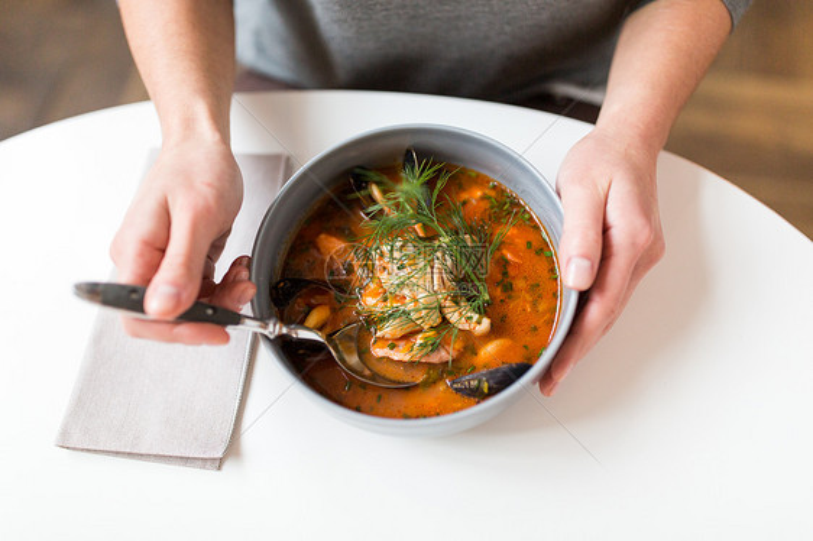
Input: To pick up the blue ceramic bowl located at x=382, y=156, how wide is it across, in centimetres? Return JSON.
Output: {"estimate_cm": 17.7}
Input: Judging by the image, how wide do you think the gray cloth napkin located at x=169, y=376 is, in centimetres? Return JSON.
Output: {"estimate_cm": 10.0}
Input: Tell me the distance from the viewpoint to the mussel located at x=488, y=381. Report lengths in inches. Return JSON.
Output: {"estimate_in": 17.4}
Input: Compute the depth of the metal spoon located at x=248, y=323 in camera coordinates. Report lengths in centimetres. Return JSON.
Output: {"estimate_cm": 43.1}
